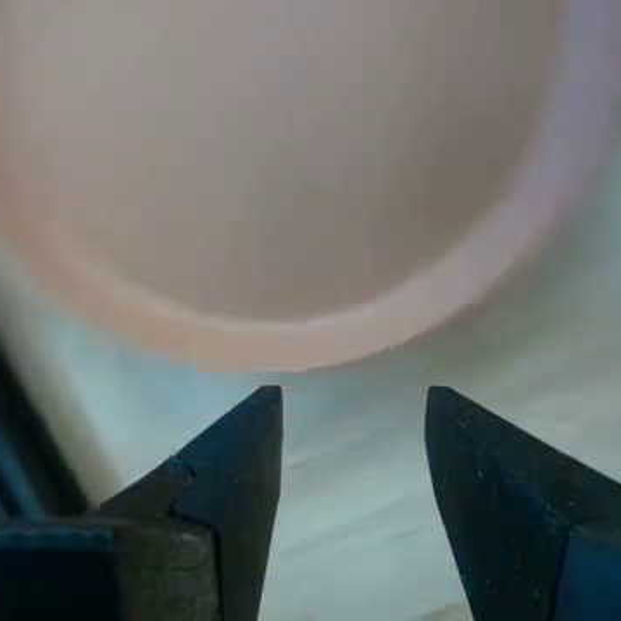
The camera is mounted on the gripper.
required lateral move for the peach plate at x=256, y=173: Left
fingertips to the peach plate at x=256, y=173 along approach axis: 6.8 cm
